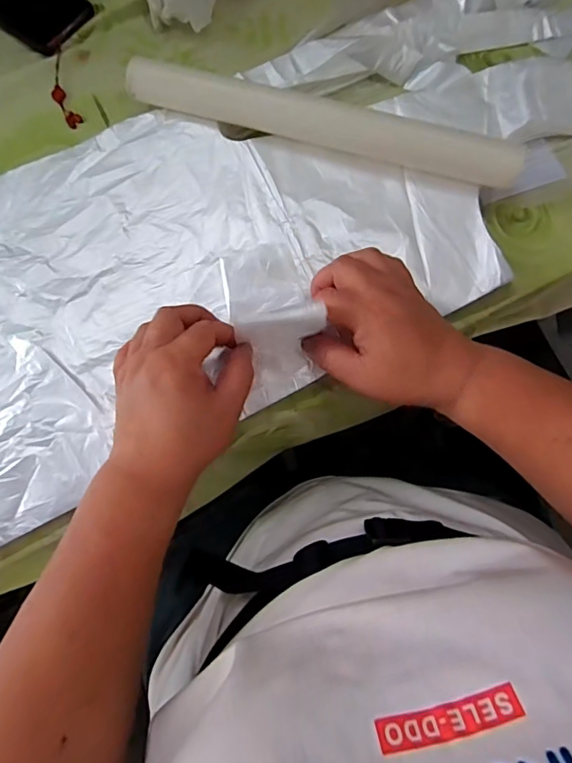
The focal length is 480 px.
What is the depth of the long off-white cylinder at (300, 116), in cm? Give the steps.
Opposite edges: (125, 77), (521, 171)
Physical size ≈ 37.3 cm
Size in pixels = √((521 − 125)² + (171 − 77)²) = 407 px
Distance = focal length × physical size / size in pixels = 480 × 37.3 / 407 = 44.0 cm
